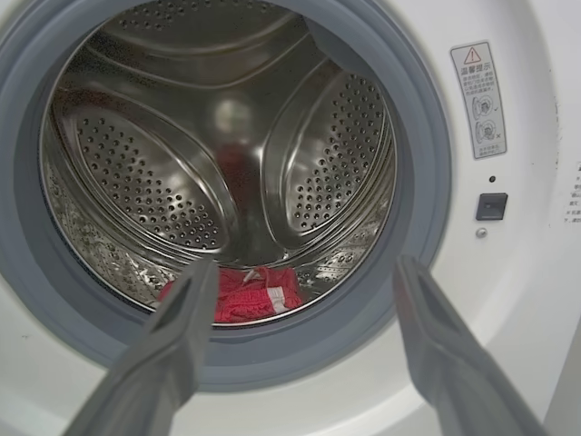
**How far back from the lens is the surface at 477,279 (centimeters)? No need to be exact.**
Estimated at 37 centimeters.

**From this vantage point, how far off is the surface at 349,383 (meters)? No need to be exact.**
It's about 0.41 meters away.

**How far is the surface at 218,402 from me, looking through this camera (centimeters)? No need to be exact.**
I'd estimate 41 centimeters.

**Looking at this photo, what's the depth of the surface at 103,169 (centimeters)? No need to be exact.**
About 74 centimeters.

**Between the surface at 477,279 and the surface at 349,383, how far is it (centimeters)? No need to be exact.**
About 15 centimeters apart.

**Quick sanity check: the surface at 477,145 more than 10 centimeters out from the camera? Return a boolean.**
True

